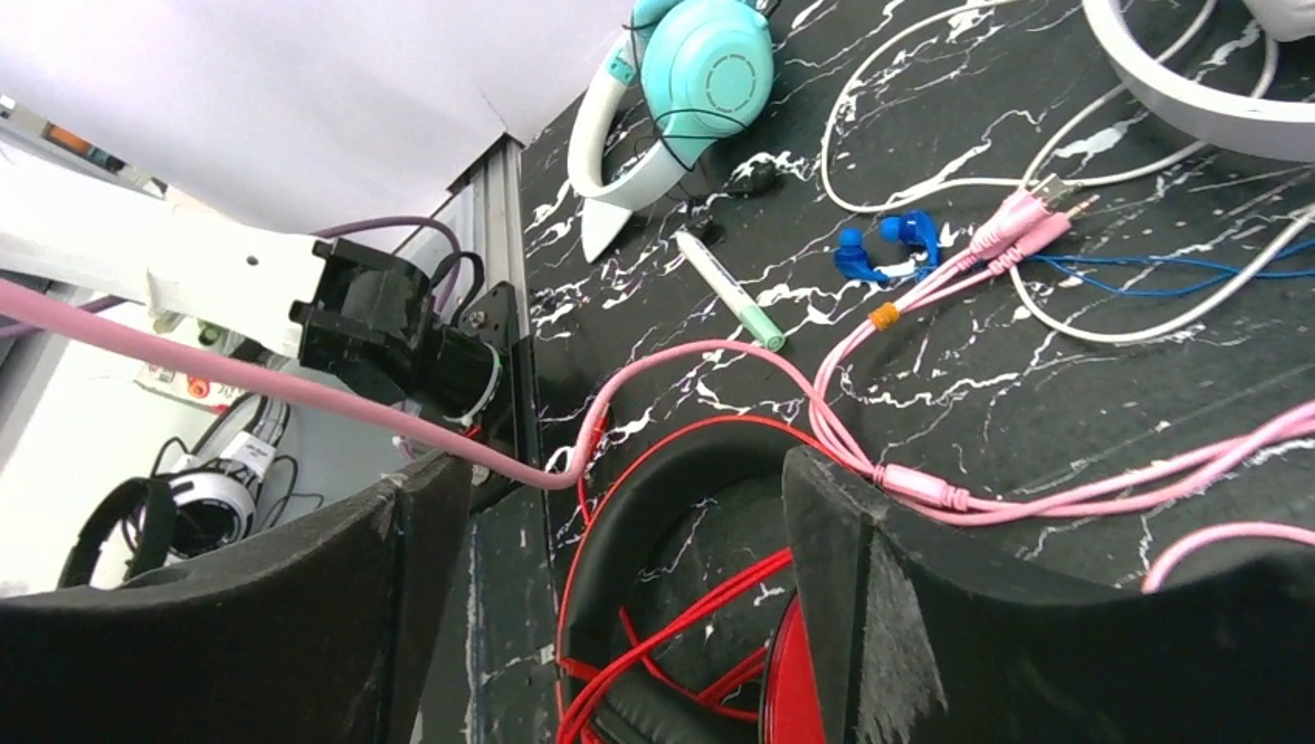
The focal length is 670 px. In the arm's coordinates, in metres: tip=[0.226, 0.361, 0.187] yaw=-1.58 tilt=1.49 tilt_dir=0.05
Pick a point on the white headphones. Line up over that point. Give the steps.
White headphones: at (1258, 127)
Spot straight below the gripper: (908, 615)
Gap right in the picture ≈ 0.163 m
Gap up in the picture ≈ 0.123 m
Picture right, in the arm's axes = (cos(yaw), sin(yaw)) = (cos(-1.58), sin(-1.58)) = (-0.009, -1.000)
Picture up, in the arm's axes = (-sin(yaw), cos(yaw)) = (1.000, -0.009)
Move = gap right * picture right + gap up * picture up = 0.163 * (-0.009, -1.000) + 0.123 * (1.000, -0.009) = (0.122, -0.164) m
Target = tip + move = (0.226, 0.361) + (0.122, -0.164) = (0.348, 0.197) m
Distance to move = sqrt(0.122^2 + (-0.164)^2) = 0.204 m
Lined up already (within 0.02 m)? 0.204 >= 0.02, so no
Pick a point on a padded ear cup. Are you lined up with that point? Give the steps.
Padded ear cup: at (704, 70)
Spot straight below the gripper: (908, 615)
Gap right in the picture ≈ -0.027 m
Gap up in the picture ≈ 0.307 m
Picture right, in the arm's axes = (cos(yaw), sin(yaw)) = (cos(-1.58), sin(-1.58)) = (-0.009, -1.000)
Picture up, in the arm's axes = (-sin(yaw), cos(yaw)) = (1.000, -0.009)
Move = gap right * picture right + gap up * picture up = -0.027 * (-0.009, -1.000) + 0.307 * (1.000, -0.009) = (0.307, 0.024) m
Target = tip + move = (0.226, 0.361) + (0.307, 0.024) = (0.533, 0.385) m
Distance to move = sqrt(0.307^2 + 0.024^2) = 0.308 m
Lined up (within 0.02 m)? 0.308 >= 0.02, so no
